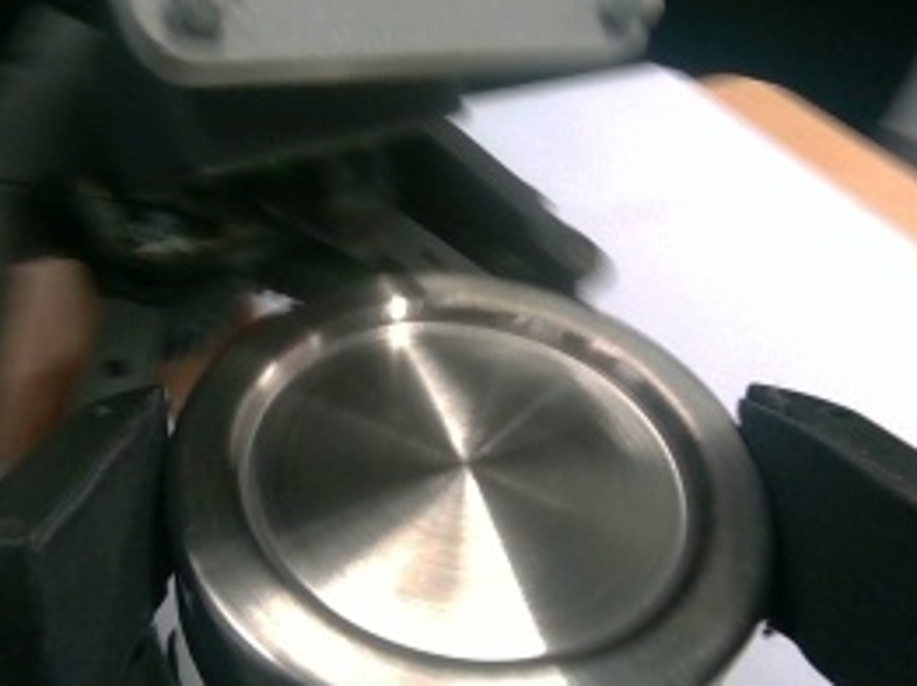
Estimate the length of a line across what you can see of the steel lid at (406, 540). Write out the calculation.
Actual size ≈ 6.3 cm
Endpoints: (176, 540), (764, 540)
Size in pixels = 764 - 176 = 588 px
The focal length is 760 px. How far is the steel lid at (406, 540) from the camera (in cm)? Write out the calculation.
Depth = focal length × actual size / size in pixels = 760 × 6.3 / 588 = 8.1 cm
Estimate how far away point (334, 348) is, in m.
0.10
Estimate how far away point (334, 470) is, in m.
0.09
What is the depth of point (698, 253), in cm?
43.4
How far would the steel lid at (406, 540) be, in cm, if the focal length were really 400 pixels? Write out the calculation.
Depth = focal length × actual size / size in pixels = 400 × 6.3 / 588 = 4.3 cm
